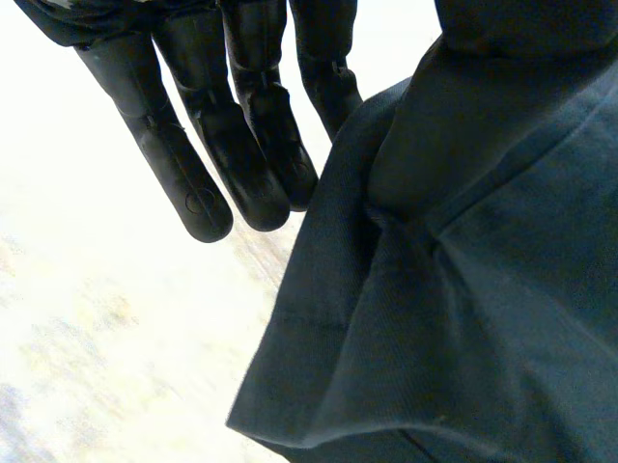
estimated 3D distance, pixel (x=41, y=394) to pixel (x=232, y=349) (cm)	29.8
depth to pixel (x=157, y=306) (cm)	65.9
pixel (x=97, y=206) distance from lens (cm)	65.6
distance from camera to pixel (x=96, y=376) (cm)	61.1
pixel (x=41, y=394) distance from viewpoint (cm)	58.3
